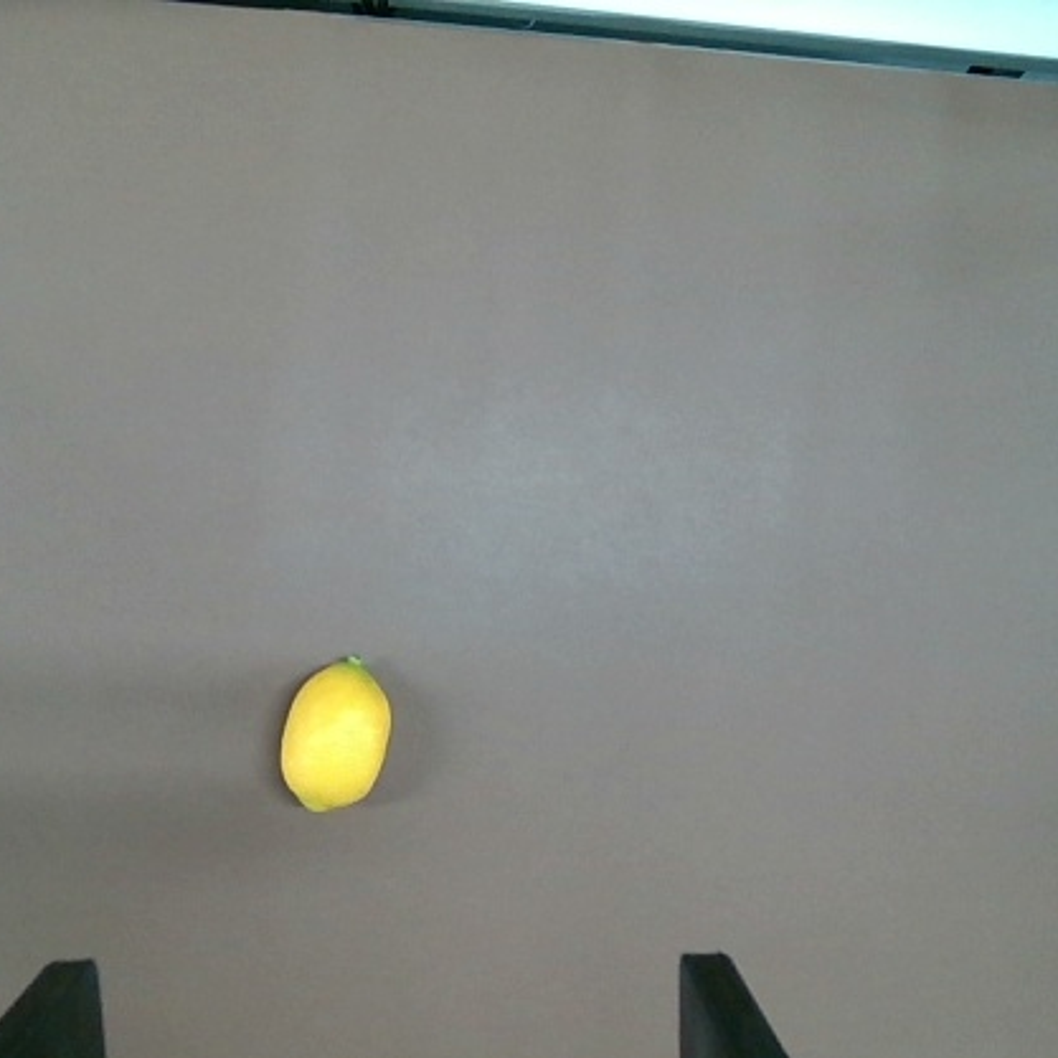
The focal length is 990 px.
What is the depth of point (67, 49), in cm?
58.3
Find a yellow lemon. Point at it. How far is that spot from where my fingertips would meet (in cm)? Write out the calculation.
Where the fingertips would meet: pixel (393, 970), depth ~ 16.4 cm
Yellow lemon: pixel (336, 734), depth ~ 55.2 cm
Ahead = object depth - fingertip depth = 55.2 - 16.4 = 38.8 cm
Right of the fingertips ~ -5.8 cm
Down from the fingertips ~ 0.8 cm
Straight-line distance = sqrt(ahead**2 + right**2 + down**2) = sqrt(38.8**2 + (-5.8)**2 + 0.8**2) = 39.2 cm
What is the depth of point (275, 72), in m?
0.592
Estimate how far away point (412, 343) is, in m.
0.604
